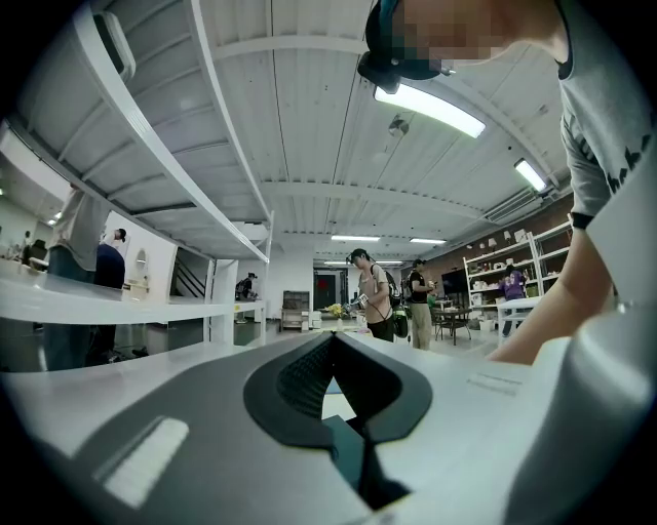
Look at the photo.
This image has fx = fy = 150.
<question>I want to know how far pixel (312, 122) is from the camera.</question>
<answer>1.33 meters.</answer>
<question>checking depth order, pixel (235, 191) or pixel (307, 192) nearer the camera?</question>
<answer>Pixel (235, 191).</answer>
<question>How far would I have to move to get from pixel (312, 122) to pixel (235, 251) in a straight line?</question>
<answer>1.52 meters.</answer>
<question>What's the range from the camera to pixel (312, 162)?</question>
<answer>1.88 meters.</answer>
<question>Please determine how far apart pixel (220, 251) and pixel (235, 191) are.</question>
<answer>0.49 meters.</answer>
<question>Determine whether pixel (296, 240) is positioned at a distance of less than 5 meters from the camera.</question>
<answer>Yes.</answer>
